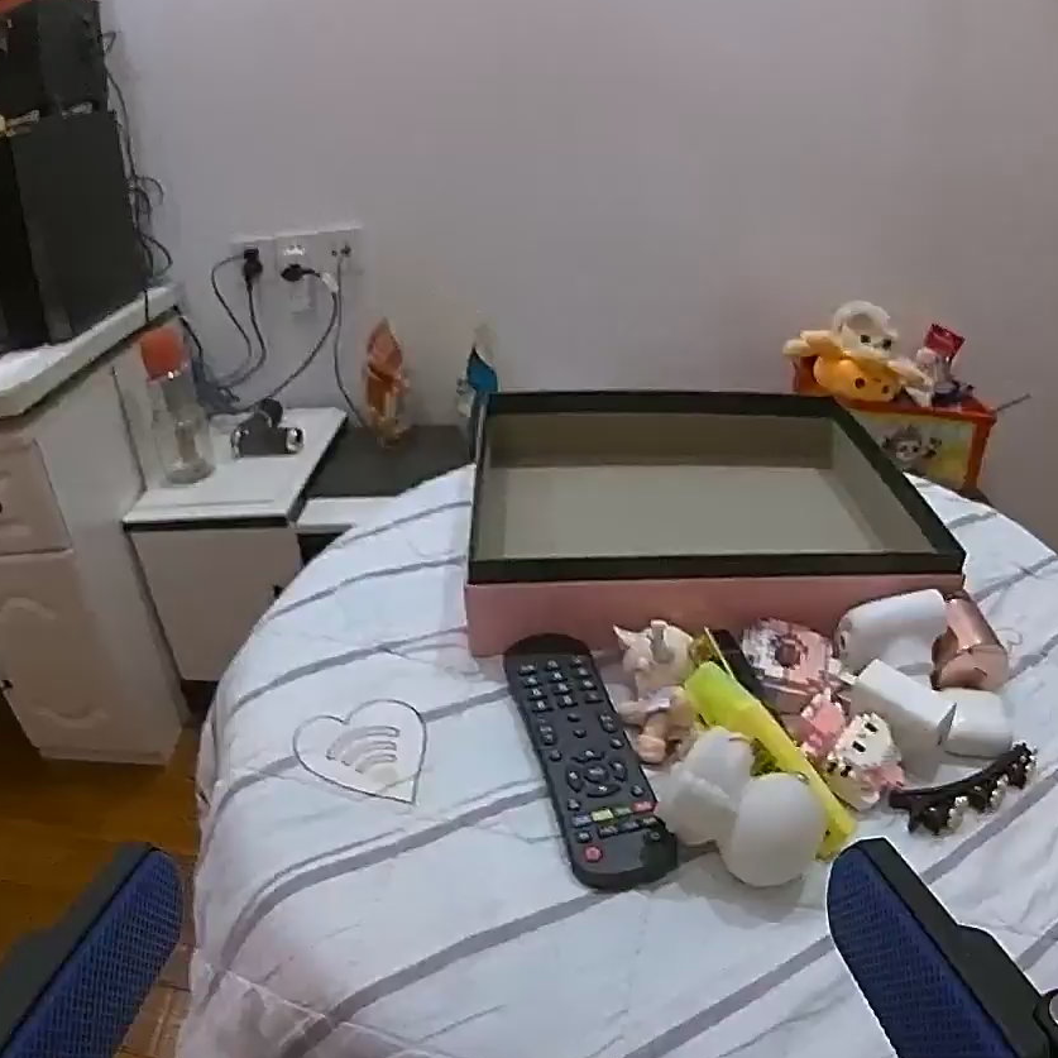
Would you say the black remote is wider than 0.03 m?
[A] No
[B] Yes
[B]
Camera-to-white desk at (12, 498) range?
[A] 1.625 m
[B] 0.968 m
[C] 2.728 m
[B]
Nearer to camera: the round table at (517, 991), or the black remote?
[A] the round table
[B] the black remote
[A]
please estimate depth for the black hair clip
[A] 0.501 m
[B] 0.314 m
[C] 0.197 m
[B]
